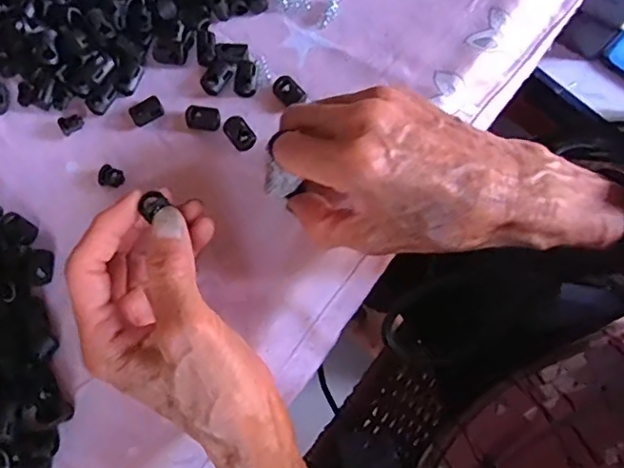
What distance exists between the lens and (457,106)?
35.3cm

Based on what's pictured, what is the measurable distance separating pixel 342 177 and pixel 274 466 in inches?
5.40

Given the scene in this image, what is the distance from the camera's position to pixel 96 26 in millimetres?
333

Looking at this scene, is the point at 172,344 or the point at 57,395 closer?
the point at 172,344

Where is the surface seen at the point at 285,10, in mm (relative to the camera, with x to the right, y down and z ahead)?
(-17, -142, 361)

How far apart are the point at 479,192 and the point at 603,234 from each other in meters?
0.073

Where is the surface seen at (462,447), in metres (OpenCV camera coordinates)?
(0.105, 0.149, 0.403)

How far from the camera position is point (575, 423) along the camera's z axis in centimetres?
35.5

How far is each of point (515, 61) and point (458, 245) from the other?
167 mm

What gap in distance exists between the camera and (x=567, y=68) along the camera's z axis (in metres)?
0.532

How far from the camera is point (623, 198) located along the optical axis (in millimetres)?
294

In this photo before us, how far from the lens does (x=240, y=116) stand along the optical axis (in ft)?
1.106

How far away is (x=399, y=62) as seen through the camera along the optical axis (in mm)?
355

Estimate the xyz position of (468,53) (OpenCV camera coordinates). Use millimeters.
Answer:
(96, -111, 356)

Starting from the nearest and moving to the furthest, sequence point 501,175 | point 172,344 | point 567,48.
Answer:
point 172,344 → point 501,175 → point 567,48

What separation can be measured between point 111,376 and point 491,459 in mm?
248

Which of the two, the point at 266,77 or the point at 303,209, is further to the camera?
the point at 266,77

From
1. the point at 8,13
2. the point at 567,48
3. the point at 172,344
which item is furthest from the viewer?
the point at 567,48

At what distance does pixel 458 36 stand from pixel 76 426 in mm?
318

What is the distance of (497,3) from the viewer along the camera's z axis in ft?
1.187

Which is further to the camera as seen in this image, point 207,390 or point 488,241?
point 488,241

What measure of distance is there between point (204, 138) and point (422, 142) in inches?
5.52

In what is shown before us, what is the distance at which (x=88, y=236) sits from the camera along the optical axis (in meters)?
0.261
